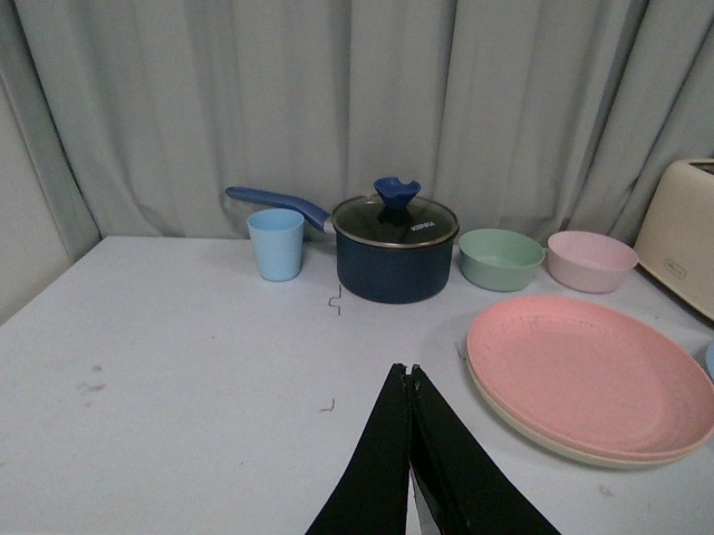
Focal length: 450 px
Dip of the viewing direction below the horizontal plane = 31 degrees
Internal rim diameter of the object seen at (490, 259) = 11.2 cm
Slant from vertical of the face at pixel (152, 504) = 90 degrees
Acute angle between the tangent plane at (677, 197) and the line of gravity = 4 degrees
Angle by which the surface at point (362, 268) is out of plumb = 6 degrees
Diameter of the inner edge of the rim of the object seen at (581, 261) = 10.9 cm
